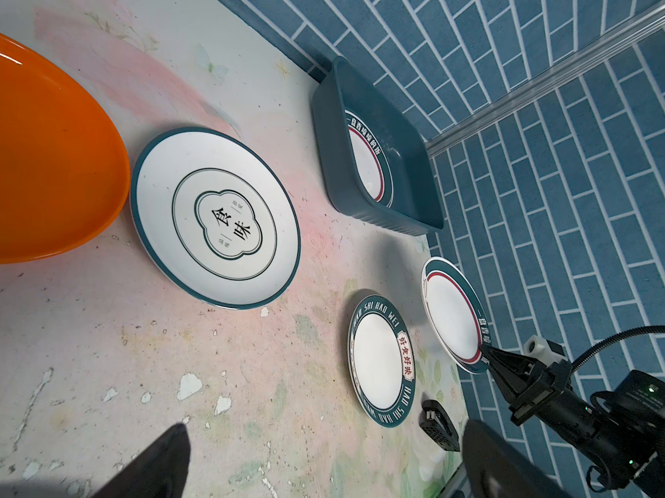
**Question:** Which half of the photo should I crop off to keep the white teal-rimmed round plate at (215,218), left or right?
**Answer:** Right

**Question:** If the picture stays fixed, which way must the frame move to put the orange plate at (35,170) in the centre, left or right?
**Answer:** Left

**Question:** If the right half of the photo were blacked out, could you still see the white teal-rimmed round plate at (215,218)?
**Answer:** Yes

